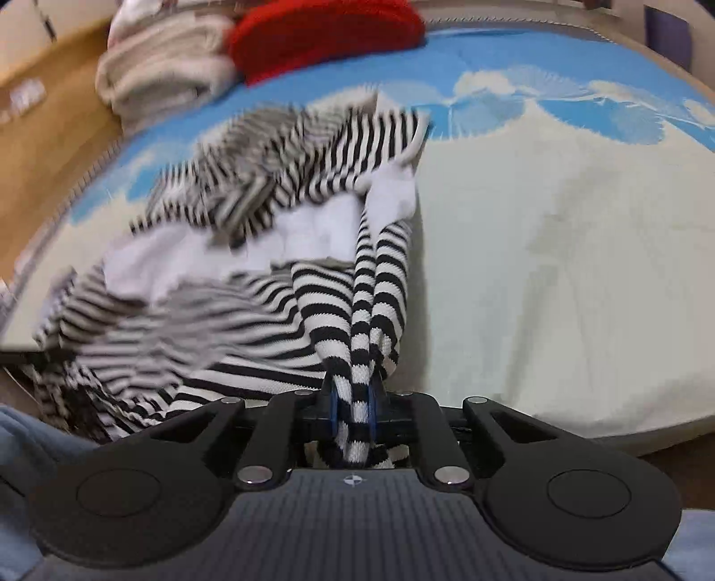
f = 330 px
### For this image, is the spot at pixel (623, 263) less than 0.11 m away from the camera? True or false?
false

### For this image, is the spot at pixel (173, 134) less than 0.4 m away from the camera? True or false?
false

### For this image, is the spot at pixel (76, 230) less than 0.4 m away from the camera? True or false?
false

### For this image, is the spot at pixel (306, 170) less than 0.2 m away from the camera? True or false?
false

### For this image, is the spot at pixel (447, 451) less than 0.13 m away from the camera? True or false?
true

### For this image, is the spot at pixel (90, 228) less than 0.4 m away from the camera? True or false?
false

